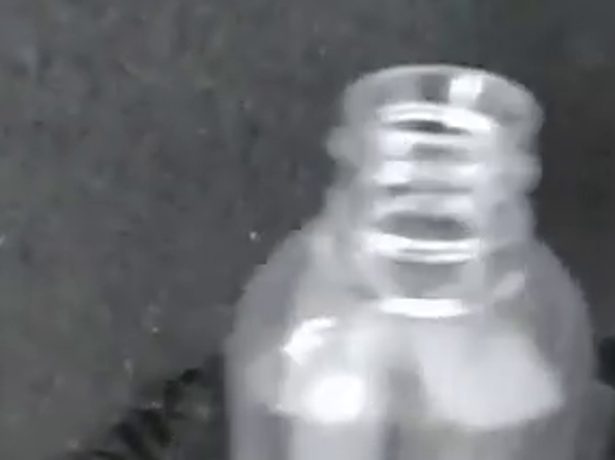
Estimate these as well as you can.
Of pixel (x=31, y=422) and pixel (x=198, y=140), which has the smaller depth?
(A) pixel (x=198, y=140) (B) pixel (x=31, y=422)
Answer: A
What's the distance from my viewpoint to pixel (x=377, y=46)?
(A) 115 mm (B) 344 mm (C) 199 mm (D) 66 mm
Answer: A
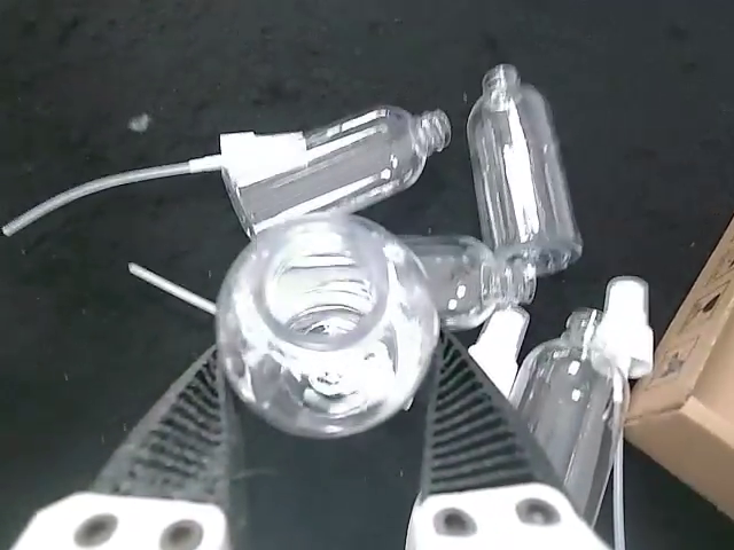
Of the bottle at (x=327, y=322) and pixel (x=594, y=158), which has the smaller depth?
(A) the bottle at (x=327, y=322) (B) pixel (x=594, y=158)
Answer: A
What's the distance from my viewpoint to pixel (x=486, y=251)?
(A) 118 mm (B) 232 mm (C) 456 mm
Answer: B
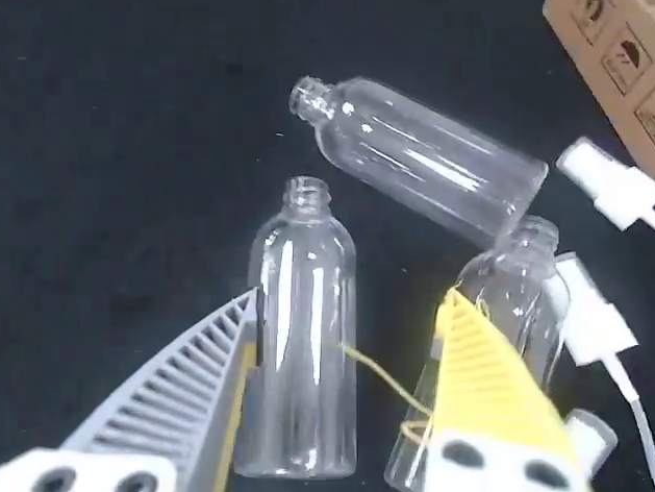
Of pixel (x=373, y=45) and pixel (x=293, y=292), which has the smaller depth?
(A) pixel (x=373, y=45) (B) pixel (x=293, y=292)
Answer: B
What's the distance from my viewpoint to the capless bottle at (x=303, y=340)?
(A) 19 mm (B) 40 mm (C) 172 mm (D) 83 mm
Answer: C
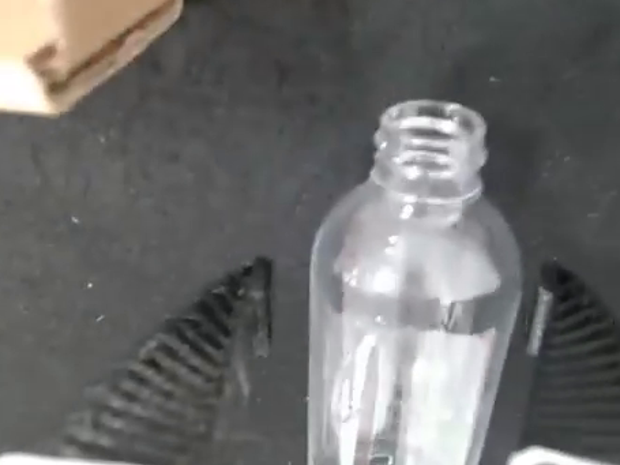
Of pixel (x=102, y=34) and pixel (x=32, y=156), which has the smaller depth?
(A) pixel (x=102, y=34) (B) pixel (x=32, y=156)
Answer: A
What's the distance from my viewpoint to pixel (x=354, y=285)?
(A) 175 mm (B) 439 mm (C) 277 mm (D) 110 mm
Answer: D
